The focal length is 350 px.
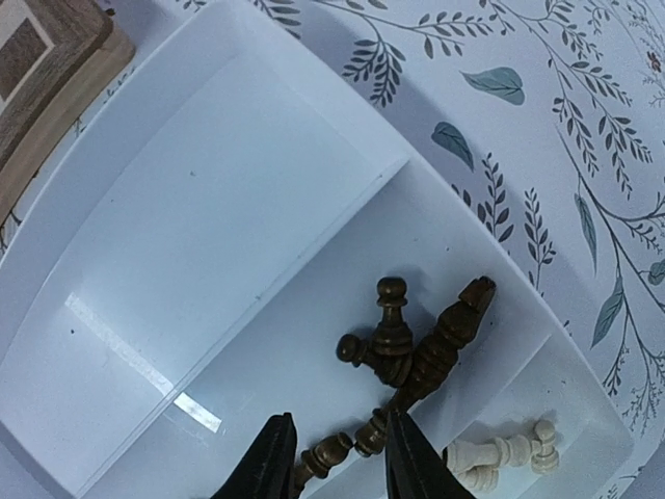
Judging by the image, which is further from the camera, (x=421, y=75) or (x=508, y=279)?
(x=421, y=75)

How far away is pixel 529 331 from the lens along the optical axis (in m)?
0.116

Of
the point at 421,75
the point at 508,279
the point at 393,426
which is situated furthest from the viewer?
the point at 421,75

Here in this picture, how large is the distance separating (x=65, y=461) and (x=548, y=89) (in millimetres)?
310

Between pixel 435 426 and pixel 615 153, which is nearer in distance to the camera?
pixel 435 426

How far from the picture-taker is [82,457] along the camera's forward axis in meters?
0.128

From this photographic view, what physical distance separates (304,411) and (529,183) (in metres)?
0.136

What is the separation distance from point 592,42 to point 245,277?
216mm

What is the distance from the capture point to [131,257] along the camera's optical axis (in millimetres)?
126

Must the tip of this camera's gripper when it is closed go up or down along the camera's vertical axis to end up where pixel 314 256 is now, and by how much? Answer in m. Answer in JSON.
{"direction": "up", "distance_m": 0.049}

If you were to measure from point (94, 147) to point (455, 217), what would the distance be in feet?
0.399

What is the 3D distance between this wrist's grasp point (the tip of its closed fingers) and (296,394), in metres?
0.043

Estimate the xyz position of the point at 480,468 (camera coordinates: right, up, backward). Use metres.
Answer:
(0.068, -0.102, -0.133)

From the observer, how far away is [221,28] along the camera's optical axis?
0.101 meters

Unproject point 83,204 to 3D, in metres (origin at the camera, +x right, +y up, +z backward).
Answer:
(-0.097, 0.017, -0.114)

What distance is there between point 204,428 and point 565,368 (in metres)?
0.167

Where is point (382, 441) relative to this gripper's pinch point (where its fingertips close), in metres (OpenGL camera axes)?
(0.018, -0.025, -0.032)

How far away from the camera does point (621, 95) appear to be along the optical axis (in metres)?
0.140

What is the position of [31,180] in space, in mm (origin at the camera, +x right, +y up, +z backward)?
(-140, 31, -121)

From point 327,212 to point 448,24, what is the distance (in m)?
0.102

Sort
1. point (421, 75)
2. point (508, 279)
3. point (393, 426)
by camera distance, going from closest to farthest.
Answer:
1. point (393, 426)
2. point (508, 279)
3. point (421, 75)

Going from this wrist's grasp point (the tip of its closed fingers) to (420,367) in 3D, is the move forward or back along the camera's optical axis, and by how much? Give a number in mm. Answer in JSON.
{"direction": "forward", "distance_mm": 30}

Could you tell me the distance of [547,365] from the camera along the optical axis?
142 millimetres

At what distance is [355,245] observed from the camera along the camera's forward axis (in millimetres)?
132

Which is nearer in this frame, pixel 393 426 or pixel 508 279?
pixel 393 426

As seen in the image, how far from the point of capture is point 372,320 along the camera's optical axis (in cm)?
13.4

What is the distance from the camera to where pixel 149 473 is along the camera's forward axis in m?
0.131
